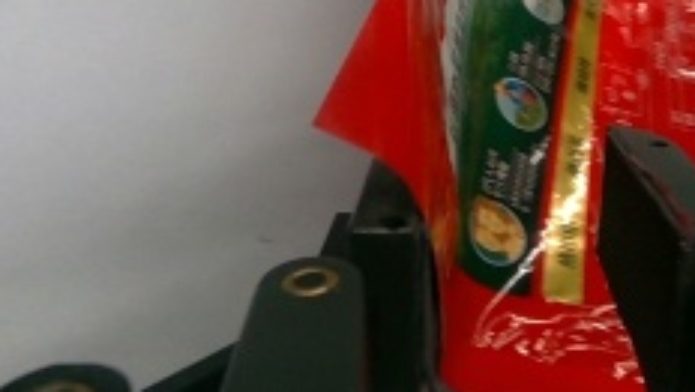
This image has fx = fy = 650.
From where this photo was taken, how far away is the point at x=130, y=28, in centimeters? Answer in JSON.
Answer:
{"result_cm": 14.4}
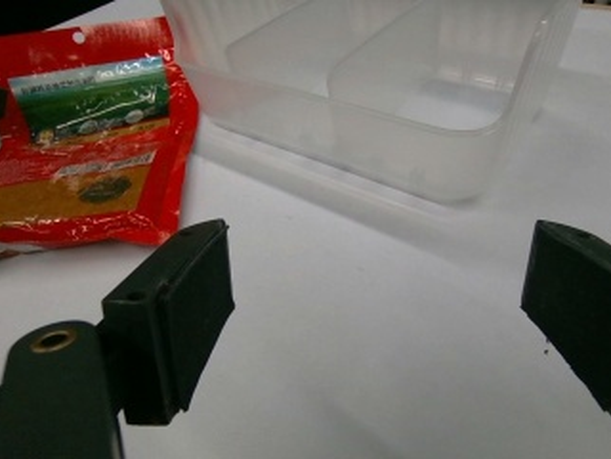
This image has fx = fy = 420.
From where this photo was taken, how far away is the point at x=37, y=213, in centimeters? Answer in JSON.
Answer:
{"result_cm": 23.7}
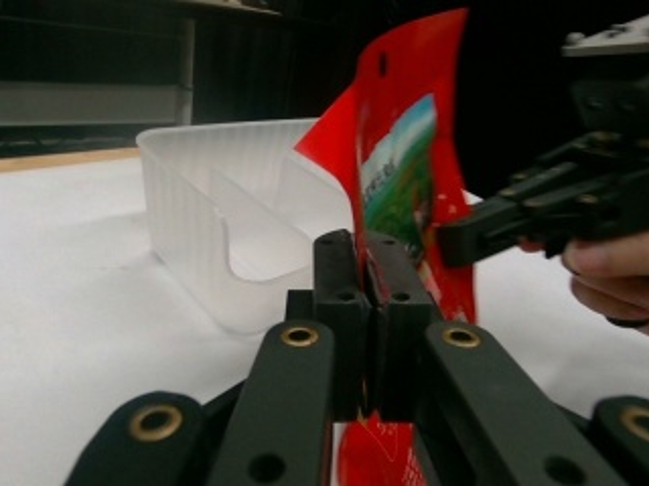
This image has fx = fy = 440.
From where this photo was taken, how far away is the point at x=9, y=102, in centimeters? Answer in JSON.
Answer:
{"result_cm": 143.9}
